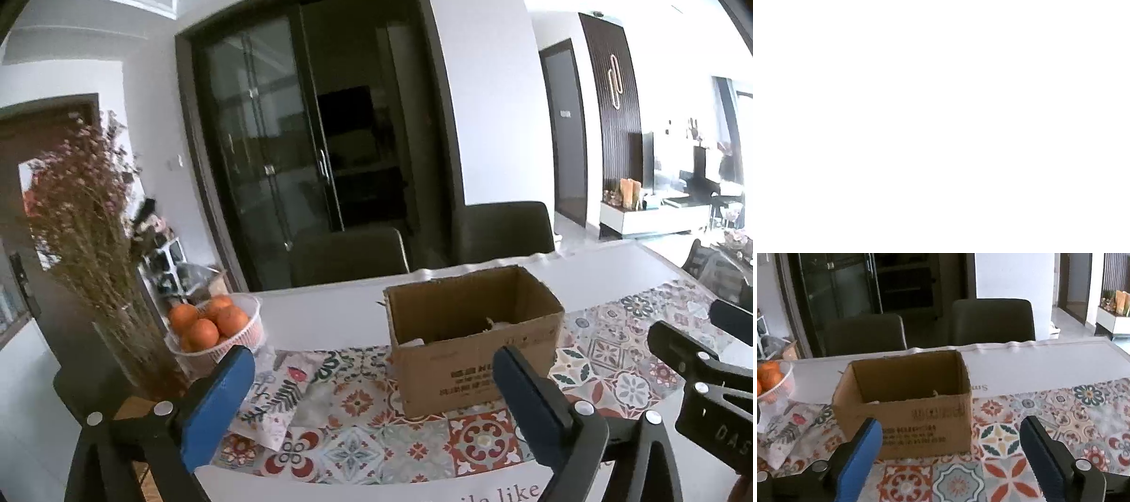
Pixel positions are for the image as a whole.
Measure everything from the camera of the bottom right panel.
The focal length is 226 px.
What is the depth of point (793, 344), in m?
1.613
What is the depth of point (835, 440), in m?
0.448
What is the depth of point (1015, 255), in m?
1.405
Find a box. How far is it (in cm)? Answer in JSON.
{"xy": [907, 405], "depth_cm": 33.1}
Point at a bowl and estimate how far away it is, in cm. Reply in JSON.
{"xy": [771, 390], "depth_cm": 50.5}
